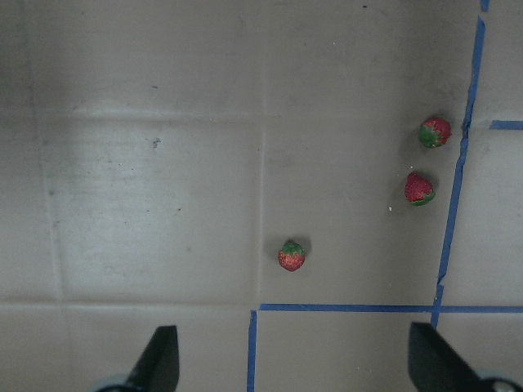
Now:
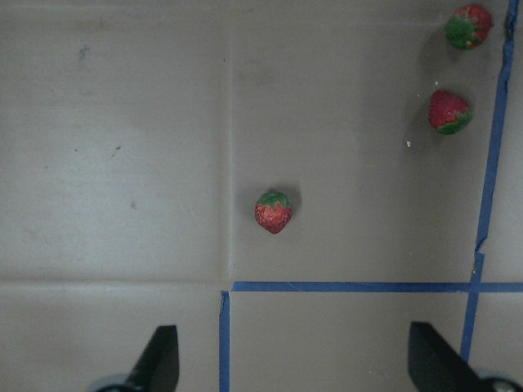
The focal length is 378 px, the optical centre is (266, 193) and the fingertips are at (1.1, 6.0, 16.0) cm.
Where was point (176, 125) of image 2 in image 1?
[222, 194]
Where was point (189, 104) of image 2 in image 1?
[232, 179]
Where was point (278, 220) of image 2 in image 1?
[295, 265]
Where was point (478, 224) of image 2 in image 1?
[439, 265]
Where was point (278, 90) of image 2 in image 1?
[297, 171]
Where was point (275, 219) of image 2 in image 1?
[293, 264]
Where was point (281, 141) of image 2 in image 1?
[298, 206]
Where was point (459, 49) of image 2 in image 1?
[427, 147]
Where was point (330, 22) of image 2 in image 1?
[336, 125]
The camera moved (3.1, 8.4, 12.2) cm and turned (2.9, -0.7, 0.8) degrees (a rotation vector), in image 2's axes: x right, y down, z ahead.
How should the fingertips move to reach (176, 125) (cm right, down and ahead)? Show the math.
Same point in image 1: (222, 194)
Lens distortion: small
Without the rotation = (222, 194) rotated by (-2.9, 0.7, -0.8) degrees = (227, 214)
Parallax in y = 214 - 125 = 89 px
Pixels from centre = 214 - 193 = 21 px
Depth = (focal length * move down - pixels from centre * move ahead) / parallax = (378 * 8.4 - 21 * 12.2) / 89 = (3175.2 - 256.2) / 89 = 2919 / 89 = 32.8 cm
Right of the camera = (x - centre x) * depth / focal length = (176 - 266) * 32.8 / 378 = -7.8 cm
Down from the camera = (y - centre y) * depth / focal length = (125 - 193) * 32.8 / 378 = -5.9 cm
From the fingertips = (right, down, depth) - fingertips = (-7.8, -5.9, 32.8) - (1.1, 6.0, 16.0) = (-8.9, -11.9, 16.8) cm
Between the fingers? no
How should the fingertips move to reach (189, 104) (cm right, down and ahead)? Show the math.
Same point in image 1: (232, 179)
Lens distortion: small
Without the rotation = (232, 179) rotated by (-2.9, 0.7, -0.8) degrees = (237, 199)
Parallax in y = 199 - 104 = 95 px
Pixels from centre = 199 - 193 = 6 px
Depth = (focal length * move down - pixels from centre * move ahead) / parallax = (378 * 8.4 - 6 * 12.2) / 95 = (3175.2 - 73.2) / 95 = 3102 / 95 = 32.7 cm
Right of the camera = (x - centre x) * depth / focal length = (189 - 266) * 32.7 / 378 = -6.7 cm
Down from the camera = (y - centre y) * depth / focal length = (104 - 193) * 32.7 / 378 = -7.7 cm
From the fingertips = (right, down, depth) - fingertips = (-6.7, -7.7, 32.7) - (1.1, 6.0, 16.0) = (-7.8, -13.7, 16.7) cm
Between the fingers? no
